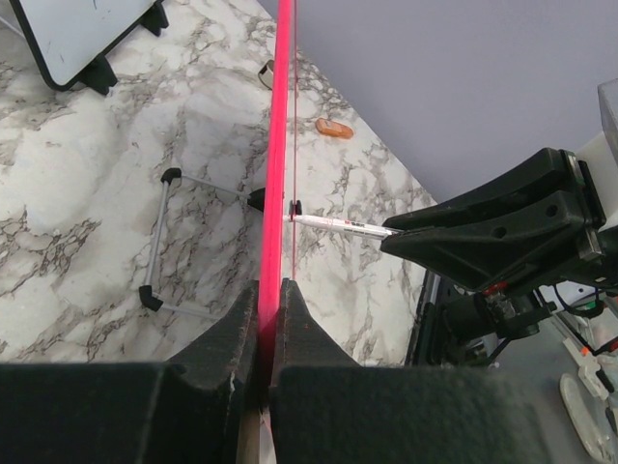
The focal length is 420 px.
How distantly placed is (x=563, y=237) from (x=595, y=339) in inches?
34.62

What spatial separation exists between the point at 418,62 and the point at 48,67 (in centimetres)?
60.2

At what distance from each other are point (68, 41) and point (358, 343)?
43.7cm

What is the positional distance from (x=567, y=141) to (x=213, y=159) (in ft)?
2.03

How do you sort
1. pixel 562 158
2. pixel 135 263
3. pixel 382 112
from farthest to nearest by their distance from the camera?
pixel 382 112 → pixel 135 263 → pixel 562 158

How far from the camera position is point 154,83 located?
0.48m

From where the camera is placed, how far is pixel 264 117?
595 millimetres

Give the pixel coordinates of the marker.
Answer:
(343, 226)

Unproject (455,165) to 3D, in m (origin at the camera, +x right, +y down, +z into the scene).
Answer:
(0.287, -0.130, 0.835)

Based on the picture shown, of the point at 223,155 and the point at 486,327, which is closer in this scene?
the point at 223,155

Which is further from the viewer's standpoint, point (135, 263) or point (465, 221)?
point (135, 263)

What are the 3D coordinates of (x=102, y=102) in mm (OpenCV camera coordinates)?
(-213, -133, 422)

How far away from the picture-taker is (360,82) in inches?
31.71

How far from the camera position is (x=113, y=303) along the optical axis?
1.102 feet

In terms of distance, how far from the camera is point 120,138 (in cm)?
41.5

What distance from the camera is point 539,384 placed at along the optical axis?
0.76 metres

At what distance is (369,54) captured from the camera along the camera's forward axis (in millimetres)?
772

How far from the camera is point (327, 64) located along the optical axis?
807 mm
